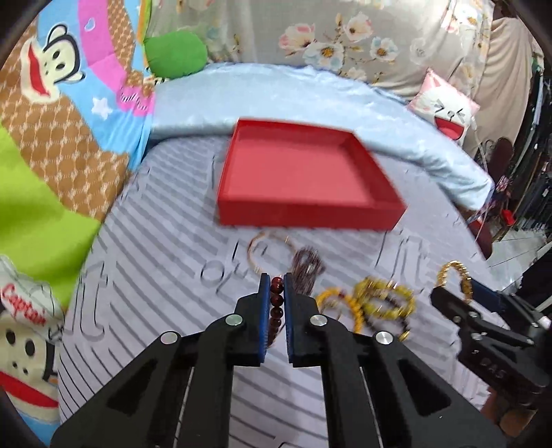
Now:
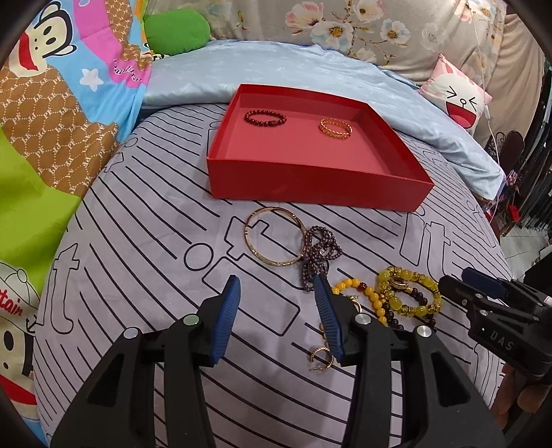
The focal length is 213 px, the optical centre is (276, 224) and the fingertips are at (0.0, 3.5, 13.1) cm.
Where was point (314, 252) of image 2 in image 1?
[303, 268]
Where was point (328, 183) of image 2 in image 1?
[315, 211]
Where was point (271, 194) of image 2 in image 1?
[269, 221]
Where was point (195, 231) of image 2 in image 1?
[209, 251]
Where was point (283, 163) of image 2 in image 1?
[278, 199]
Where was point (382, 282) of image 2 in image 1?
[358, 290]
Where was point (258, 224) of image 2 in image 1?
[259, 245]
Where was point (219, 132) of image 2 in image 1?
[224, 168]
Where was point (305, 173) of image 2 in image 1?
[296, 205]
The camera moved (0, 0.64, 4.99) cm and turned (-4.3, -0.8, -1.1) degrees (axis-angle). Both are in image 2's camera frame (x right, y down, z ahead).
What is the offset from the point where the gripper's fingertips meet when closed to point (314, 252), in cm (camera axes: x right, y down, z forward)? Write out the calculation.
Match in image 1: (303, 268)
Lens distortion: small
Corrected for the turn = (303, 268) rotated by (4.3, 0.8, 1.1) degrees = (305, 252)
Parallax in x = 305 - 314 = -9 px, too small to triangulate
Depth ~ 17.7 cm
Right of the camera = (x - centre x) * depth / focal length = (314 - 276) * 17.7 / 213 = 3.2 cm
Down from the camera = (y - centre y) * depth / focal length = (252 - 224) * 17.7 / 213 = 2.3 cm
Offset = (right, down, depth) - fingertips = (3.2, 2.3, 17.7) - (0.0, 3.5, 13.1) = (3.2, -1.2, 4.6) cm
Would closing now pinch that exact spot? no
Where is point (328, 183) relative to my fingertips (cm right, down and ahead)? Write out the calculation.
Match in image 1: (315, 211)
Lens distortion: too large to triangulate
Depth ~ 19.0 cm
Right of the camera ~ 4.9 cm
Down from the camera ~ -3.8 cm
Offset = (right, down, depth) - fingertips = (4.9, -3.8, 19.0) - (0.0, 3.5, 13.1) = (4.9, -7.3, 5.9) cm
Would closing now pinch that exact spot? no
